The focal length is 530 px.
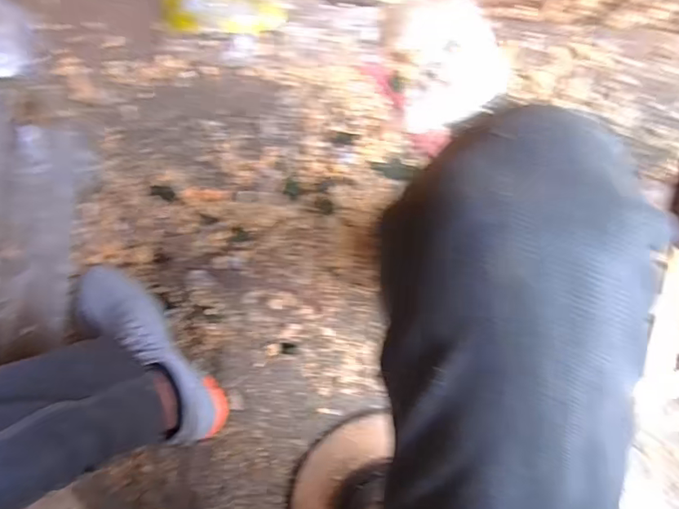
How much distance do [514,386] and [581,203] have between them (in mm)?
67

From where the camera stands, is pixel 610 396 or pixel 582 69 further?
pixel 582 69

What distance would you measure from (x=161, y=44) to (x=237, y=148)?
149 mm

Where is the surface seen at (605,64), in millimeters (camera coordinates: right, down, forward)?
(334, -235, 685)

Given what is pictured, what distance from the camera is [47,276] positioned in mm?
696

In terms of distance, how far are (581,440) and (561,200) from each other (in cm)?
9.6

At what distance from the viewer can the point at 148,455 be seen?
75.9 cm

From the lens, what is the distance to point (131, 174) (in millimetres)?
707

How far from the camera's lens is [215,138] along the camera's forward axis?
69.5cm

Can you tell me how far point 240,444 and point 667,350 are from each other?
577 mm

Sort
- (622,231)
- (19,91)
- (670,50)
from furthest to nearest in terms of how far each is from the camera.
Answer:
(670,50) → (19,91) → (622,231)

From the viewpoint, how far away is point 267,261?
0.718 meters

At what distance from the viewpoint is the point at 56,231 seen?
70.3 cm

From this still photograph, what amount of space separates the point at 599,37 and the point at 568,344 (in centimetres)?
63.4

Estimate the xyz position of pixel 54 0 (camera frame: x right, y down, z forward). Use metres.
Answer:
(-0.334, -0.294, 0.659)

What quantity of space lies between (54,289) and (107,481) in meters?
0.304

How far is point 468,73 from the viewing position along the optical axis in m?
0.682

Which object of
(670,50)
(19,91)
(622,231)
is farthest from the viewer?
(670,50)

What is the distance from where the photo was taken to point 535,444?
19.8 centimetres

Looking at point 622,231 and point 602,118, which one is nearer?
point 622,231

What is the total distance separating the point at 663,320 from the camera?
63.4 centimetres

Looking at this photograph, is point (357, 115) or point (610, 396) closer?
point (610, 396)

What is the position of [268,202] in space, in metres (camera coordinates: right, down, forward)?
(-0.092, -0.065, 0.714)
